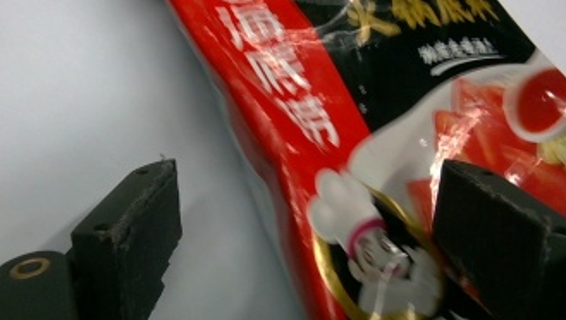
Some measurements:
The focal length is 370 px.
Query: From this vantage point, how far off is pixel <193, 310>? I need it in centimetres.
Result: 10.3 cm
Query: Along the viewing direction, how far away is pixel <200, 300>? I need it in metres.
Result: 0.104 m
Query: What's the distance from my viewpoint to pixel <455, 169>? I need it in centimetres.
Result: 8.6 cm
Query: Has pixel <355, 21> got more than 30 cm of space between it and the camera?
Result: No
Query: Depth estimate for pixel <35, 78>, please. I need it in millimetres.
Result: 121 mm
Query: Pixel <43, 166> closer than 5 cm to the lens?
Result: No
